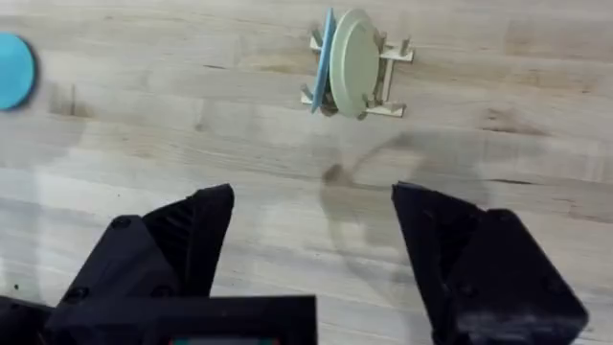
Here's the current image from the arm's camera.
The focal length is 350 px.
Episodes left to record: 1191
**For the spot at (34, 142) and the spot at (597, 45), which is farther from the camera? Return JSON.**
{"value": "spot at (34, 142)"}

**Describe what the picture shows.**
A black gripper is held over a light wooden table with a small rack holding a blue and a pale green plate, and another blue plate lies at the left edge.

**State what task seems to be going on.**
putting plates in a rack

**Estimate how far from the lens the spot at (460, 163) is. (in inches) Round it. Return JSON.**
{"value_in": 17}

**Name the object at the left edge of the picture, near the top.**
a blue plate

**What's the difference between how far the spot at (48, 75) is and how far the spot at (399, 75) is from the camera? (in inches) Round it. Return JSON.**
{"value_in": 3}

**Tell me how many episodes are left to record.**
1191 episodes

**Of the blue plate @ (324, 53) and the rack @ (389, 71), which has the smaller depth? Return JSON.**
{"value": "blue plate"}

